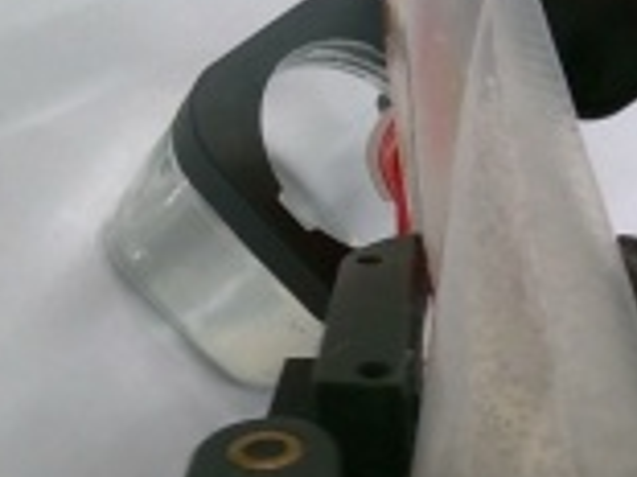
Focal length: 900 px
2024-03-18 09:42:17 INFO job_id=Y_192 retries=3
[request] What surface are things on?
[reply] They are on a plain white or pale grey surface.
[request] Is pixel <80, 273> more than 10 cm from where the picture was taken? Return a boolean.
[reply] True
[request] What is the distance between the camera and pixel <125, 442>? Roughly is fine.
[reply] ~25 cm.
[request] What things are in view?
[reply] A clear container with a black rim, a cloudy translucent bag, something red partly hidden behind it, and black gripper parts.
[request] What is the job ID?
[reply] The job ID is Y_192.
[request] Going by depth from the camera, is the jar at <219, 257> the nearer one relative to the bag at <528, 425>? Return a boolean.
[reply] False
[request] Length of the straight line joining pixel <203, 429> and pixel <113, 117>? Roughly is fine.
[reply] ~10 cm.
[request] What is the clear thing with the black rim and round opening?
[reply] A clear container, like a jar
